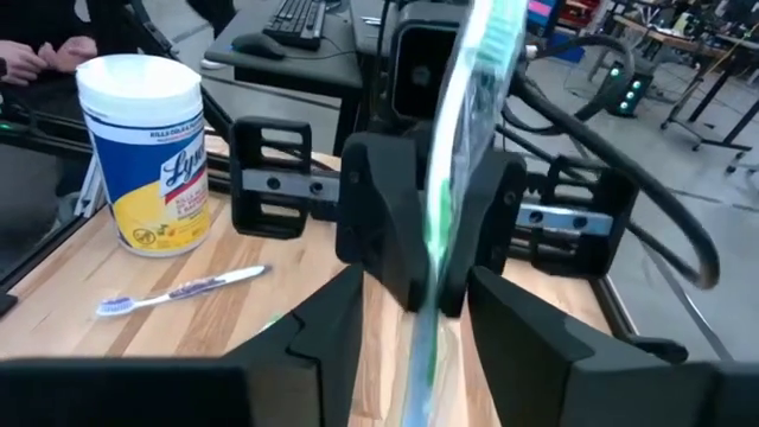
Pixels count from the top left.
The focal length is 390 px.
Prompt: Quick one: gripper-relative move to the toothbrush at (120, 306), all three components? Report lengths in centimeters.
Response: 28.0 centimeters left / 17.3 centimeters down / 24.1 centimeters forward

